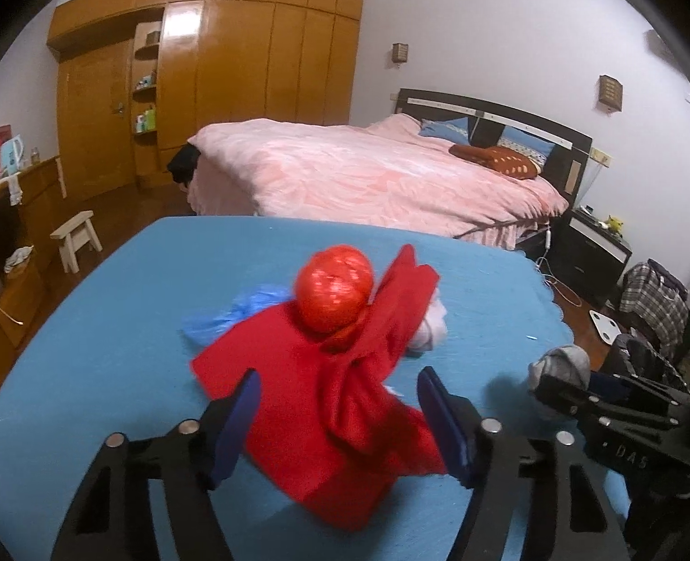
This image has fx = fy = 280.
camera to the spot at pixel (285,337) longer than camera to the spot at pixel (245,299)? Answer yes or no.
no

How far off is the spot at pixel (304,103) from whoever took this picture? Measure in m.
2.7 metres

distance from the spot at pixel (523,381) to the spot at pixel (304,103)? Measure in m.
3.4 metres

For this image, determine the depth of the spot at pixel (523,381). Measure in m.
0.2 metres

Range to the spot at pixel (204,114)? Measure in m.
2.1 metres

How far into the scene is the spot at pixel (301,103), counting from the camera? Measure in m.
2.7 metres

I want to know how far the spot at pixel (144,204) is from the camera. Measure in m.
1.8 metres

